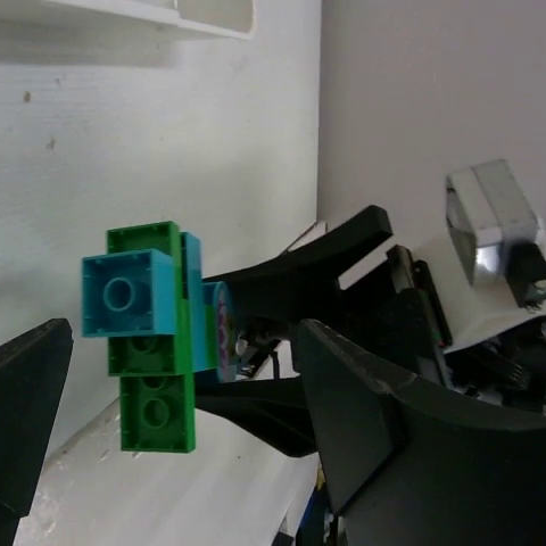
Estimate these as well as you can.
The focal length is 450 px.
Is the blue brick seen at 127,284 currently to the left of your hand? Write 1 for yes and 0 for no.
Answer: 1
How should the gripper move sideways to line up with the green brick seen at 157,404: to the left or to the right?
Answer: left
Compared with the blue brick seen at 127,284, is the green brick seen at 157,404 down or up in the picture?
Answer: down
